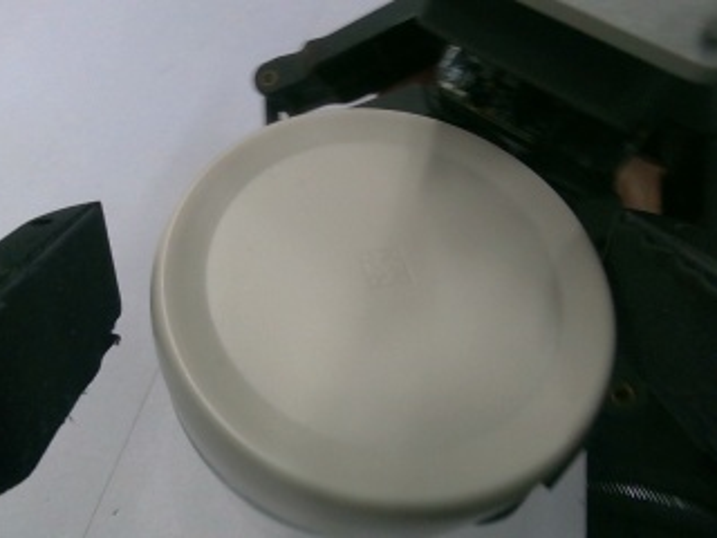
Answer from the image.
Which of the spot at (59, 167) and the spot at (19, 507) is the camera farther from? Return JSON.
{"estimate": "spot at (59, 167)"}
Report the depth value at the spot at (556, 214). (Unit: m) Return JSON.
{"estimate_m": 0.090}
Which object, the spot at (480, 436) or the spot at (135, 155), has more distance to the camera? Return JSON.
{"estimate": "spot at (135, 155)"}
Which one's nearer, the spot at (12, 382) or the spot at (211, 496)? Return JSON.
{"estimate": "spot at (12, 382)"}
